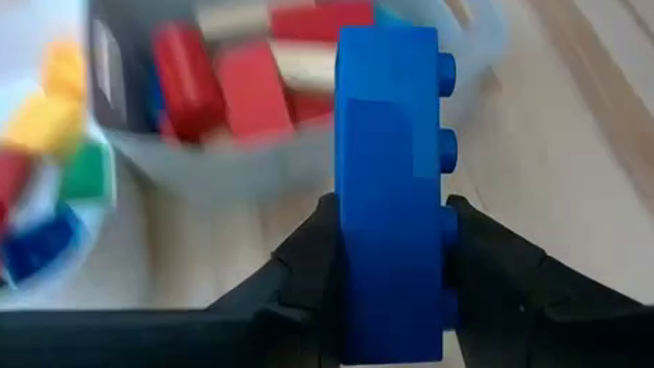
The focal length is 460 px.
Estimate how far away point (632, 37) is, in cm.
34.5
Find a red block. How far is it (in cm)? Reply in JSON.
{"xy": [194, 100], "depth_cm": 22.7}
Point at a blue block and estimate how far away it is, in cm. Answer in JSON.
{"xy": [396, 150], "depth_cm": 8.6}
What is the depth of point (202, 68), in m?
0.239
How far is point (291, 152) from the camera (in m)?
0.222
